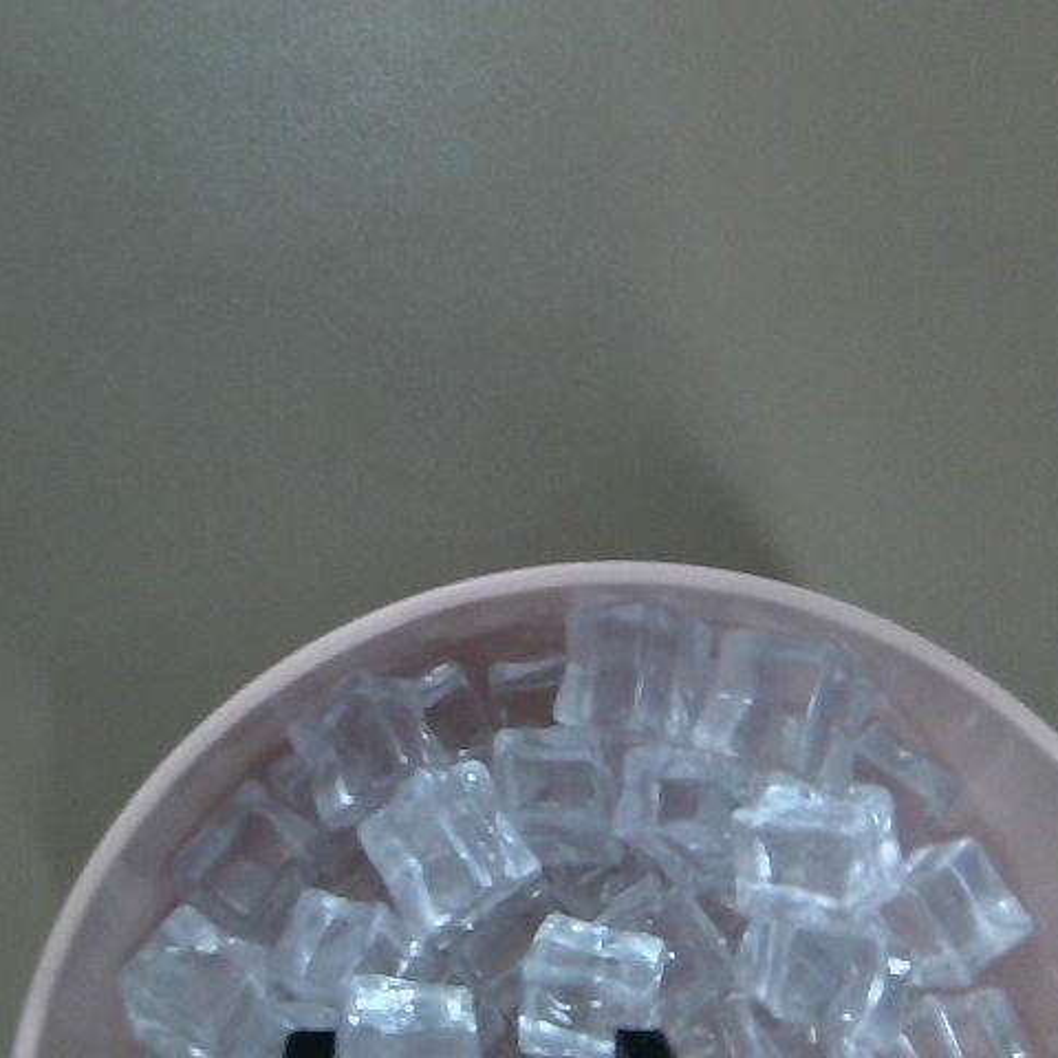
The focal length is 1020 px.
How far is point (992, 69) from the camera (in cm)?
26.4
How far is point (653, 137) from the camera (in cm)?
26.5
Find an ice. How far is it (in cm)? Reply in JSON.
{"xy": [955, 913], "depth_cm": 19.6}
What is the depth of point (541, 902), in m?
0.21
